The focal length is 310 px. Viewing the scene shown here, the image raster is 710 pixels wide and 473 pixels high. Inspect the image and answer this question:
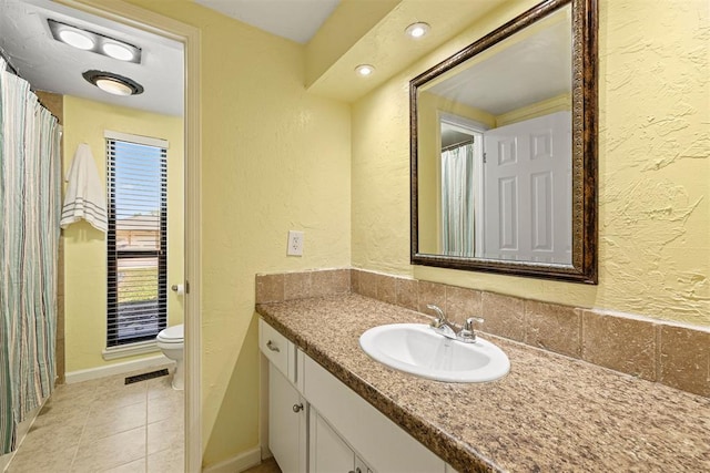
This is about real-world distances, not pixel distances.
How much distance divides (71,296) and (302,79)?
2.36 meters

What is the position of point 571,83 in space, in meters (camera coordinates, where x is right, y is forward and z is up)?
(0.62, 0.88, 0.44)

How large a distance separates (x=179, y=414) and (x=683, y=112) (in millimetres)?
2706

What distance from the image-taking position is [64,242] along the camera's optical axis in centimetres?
227

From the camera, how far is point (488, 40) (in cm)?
108

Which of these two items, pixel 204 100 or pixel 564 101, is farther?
pixel 204 100

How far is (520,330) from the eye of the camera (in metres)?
1.00

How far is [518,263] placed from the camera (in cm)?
101

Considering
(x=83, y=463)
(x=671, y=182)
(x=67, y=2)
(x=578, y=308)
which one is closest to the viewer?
(x=671, y=182)

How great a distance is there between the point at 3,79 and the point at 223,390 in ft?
5.78

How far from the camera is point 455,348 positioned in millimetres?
1029

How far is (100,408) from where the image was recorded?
6.66 feet

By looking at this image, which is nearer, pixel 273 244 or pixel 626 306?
pixel 626 306

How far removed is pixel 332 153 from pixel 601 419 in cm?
156

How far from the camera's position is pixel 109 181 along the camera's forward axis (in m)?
2.48

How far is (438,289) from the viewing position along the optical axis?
1282mm

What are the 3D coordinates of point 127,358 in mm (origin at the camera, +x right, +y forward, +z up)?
(-1899, 2547, -1017)

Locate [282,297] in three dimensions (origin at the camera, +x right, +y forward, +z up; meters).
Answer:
(-0.37, 1.58, -0.31)

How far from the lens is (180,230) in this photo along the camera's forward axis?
9.11 feet

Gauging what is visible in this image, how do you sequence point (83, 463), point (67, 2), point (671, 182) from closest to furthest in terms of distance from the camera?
point (671, 182), point (67, 2), point (83, 463)

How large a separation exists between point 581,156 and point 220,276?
146 centimetres

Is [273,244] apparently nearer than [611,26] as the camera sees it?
No

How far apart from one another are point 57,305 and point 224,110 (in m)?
2.03
